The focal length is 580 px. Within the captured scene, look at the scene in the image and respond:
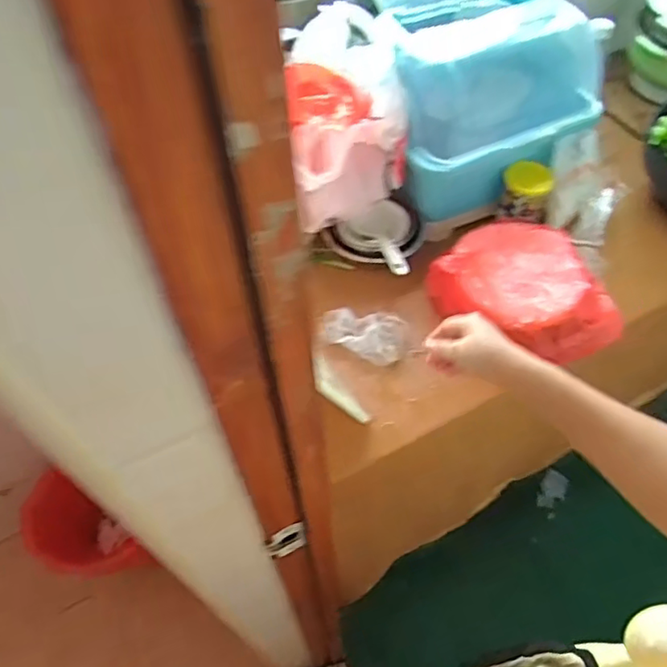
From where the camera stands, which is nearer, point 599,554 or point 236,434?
point 236,434

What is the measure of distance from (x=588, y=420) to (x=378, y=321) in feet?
1.53

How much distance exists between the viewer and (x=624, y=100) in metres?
1.26

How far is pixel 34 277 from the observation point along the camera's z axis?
0.21 m

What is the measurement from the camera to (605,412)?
0.47 meters

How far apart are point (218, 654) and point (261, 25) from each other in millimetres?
1477

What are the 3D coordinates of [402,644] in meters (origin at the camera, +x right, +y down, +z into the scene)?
(0.210, 0.945, 1.678)

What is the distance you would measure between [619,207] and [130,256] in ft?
4.10

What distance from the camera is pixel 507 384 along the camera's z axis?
21.01 inches

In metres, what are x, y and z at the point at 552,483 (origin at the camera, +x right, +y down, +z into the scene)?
(0.594, 0.408, 1.503)

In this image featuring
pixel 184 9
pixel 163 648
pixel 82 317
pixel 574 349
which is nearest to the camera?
pixel 184 9

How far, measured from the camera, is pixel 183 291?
24.9 centimetres

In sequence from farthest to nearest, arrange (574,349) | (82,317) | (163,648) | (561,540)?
(561,540) → (163,648) → (574,349) → (82,317)

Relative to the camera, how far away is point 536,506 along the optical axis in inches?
60.74

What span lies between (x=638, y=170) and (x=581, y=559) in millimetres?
991

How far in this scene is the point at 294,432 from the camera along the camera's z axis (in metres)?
0.37

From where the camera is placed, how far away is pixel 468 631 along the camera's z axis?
5.366ft

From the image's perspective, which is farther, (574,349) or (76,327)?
(574,349)

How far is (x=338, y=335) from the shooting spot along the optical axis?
90.2 centimetres

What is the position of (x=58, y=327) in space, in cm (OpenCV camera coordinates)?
(-10.7, -0.2, 23.7)

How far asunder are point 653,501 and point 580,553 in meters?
1.21

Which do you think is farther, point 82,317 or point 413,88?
point 413,88

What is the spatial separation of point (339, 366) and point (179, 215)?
66.9 cm
